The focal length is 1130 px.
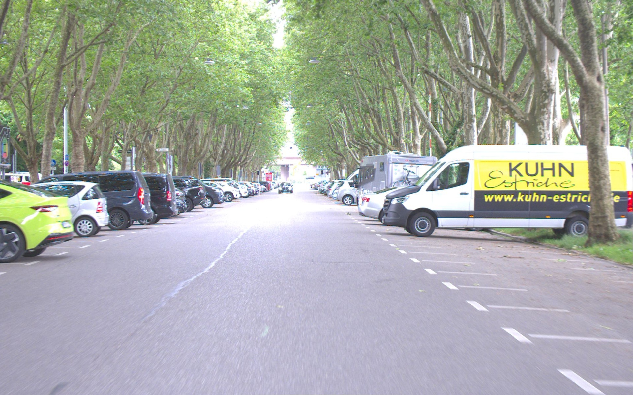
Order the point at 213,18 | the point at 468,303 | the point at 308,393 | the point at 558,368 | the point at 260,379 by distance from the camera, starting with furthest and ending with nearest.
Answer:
1. the point at 213,18
2. the point at 468,303
3. the point at 558,368
4. the point at 260,379
5. the point at 308,393

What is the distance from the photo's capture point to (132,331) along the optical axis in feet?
36.6

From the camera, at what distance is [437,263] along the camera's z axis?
65.8 feet

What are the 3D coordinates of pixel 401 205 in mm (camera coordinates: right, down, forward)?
(2412, 328, 31384)

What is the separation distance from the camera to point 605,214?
27209mm

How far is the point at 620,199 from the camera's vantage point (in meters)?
27.1

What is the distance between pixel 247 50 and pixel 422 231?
45227 millimetres

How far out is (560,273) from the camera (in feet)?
64.0

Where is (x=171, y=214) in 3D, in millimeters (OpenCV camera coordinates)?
(-5256, 773, 41583)

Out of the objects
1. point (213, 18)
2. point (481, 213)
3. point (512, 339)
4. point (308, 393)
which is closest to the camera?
point (308, 393)

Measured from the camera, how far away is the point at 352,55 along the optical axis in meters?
80.0

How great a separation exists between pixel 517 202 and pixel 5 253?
15.0 metres

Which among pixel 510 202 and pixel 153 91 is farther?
pixel 153 91

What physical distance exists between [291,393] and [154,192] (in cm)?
2876

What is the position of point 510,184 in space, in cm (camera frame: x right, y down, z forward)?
(539, -24, 3101)

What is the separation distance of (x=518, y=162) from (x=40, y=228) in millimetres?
14685

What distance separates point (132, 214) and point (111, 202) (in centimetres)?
477

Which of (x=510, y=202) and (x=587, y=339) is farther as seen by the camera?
(x=510, y=202)

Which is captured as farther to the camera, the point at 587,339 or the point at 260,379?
the point at 587,339

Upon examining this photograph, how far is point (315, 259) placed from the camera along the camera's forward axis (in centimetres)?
2040

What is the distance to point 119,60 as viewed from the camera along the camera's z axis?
206 ft

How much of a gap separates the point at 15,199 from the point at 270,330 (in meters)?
11.4

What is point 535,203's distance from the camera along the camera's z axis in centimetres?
3097
